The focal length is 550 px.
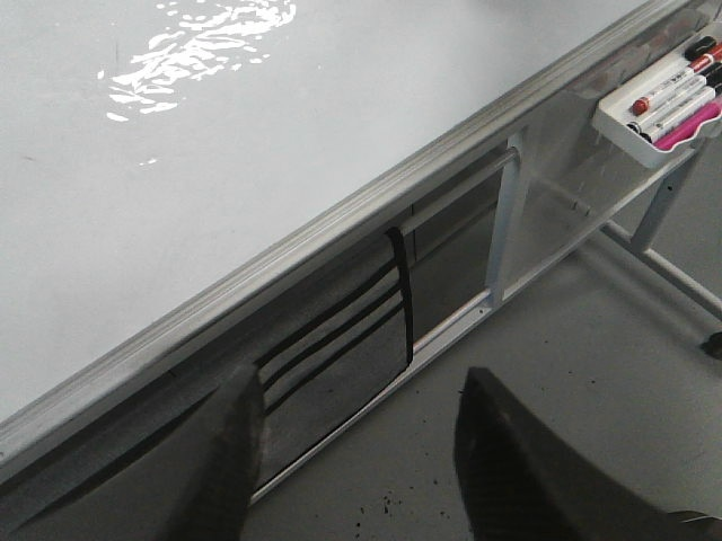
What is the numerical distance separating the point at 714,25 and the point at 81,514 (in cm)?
73.0

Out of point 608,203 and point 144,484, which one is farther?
point 608,203

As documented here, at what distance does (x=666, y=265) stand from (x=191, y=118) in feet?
3.693

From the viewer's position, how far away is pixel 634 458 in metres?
1.035

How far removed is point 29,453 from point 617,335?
112.9 cm

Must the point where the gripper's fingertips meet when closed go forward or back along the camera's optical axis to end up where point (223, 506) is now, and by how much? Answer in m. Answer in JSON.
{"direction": "back", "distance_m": 0.029}

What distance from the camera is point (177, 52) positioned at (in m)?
0.282

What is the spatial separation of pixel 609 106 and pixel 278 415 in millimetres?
437

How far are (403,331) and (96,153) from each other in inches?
15.12

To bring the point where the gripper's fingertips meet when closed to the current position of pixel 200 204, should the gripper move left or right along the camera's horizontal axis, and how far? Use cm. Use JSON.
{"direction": "left", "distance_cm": 8.7}

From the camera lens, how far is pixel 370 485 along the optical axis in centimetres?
104.5

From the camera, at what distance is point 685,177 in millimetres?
968

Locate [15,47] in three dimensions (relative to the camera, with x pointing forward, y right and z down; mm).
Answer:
(252, -155, -90)

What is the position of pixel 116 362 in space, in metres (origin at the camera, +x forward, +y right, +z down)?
(0.300, -0.131, 0.061)

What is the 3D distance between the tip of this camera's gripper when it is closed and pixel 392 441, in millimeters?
1031

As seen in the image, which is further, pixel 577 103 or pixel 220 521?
pixel 577 103

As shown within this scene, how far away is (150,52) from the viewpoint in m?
0.277

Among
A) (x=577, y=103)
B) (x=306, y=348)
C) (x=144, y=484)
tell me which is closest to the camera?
(x=144, y=484)

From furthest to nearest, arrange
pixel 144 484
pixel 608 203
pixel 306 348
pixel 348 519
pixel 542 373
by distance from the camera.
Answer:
pixel 542 373 → pixel 348 519 → pixel 608 203 → pixel 306 348 → pixel 144 484

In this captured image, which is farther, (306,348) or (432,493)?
(432,493)

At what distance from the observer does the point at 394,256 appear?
1.547 ft

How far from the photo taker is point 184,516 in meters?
0.065

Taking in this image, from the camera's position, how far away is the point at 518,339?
1186 millimetres

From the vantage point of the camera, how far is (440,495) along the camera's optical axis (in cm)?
102.4

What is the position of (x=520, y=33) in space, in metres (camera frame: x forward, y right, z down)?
(0.369, 0.105, -0.141)

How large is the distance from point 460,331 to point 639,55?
1.246ft

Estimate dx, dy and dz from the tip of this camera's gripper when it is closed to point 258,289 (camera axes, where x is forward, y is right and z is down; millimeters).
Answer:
(207, -59, -9)
